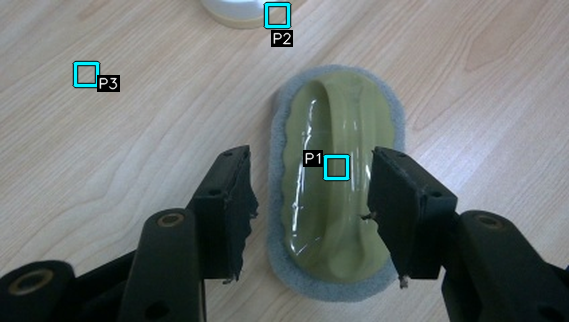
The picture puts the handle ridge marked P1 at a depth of 5.3in.
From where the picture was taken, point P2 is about 8.1in away.
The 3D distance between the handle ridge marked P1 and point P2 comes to 5.2in.
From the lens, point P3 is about 7.9in away.
